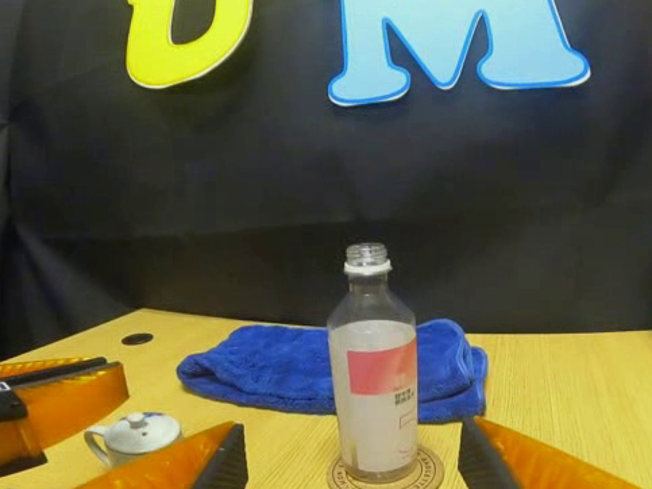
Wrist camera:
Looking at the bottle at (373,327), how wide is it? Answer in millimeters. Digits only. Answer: 57
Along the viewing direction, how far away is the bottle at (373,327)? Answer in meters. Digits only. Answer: 0.271
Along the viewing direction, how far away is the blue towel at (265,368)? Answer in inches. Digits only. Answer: 18.8
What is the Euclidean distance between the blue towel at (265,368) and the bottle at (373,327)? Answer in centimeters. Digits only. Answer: 25.4
